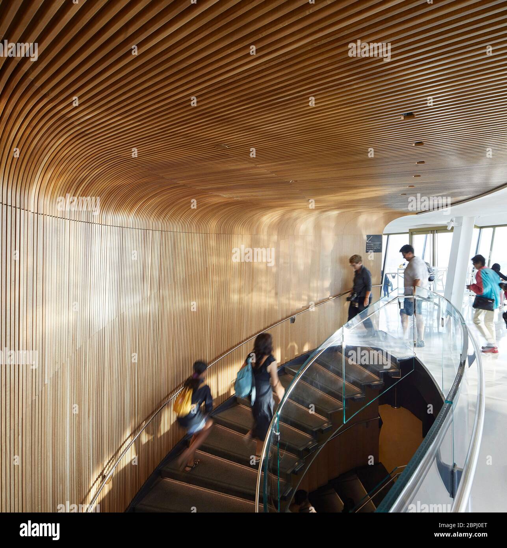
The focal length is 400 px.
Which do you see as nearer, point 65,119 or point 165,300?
point 65,119

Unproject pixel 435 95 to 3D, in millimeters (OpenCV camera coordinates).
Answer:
(1248, -1228, 2758)

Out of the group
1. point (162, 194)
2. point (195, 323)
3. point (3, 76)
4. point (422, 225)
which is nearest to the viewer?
point (3, 76)

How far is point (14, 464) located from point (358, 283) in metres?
7.14

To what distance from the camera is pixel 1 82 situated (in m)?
2.35

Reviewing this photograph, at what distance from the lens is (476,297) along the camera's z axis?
23.3ft

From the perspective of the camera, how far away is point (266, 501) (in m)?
4.16

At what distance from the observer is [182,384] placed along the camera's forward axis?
715 cm

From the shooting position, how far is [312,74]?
8.08 feet

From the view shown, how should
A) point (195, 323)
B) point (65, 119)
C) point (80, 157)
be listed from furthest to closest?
point (195, 323) → point (80, 157) → point (65, 119)

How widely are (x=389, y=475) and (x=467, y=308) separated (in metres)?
6.25

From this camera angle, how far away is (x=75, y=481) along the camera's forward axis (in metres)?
4.61

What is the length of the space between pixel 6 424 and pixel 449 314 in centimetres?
584

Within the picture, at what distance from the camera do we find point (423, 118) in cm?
323

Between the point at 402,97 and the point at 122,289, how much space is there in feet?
14.0

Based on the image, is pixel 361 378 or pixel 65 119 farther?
pixel 361 378

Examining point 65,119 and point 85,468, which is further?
point 85,468

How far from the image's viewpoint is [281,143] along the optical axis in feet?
12.6

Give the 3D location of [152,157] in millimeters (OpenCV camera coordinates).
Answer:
(-1036, -1196, 4121)

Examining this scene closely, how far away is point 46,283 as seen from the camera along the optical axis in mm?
3924

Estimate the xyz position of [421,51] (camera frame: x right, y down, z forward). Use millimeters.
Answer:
(913, -1209, 2178)

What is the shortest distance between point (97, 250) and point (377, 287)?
8855mm
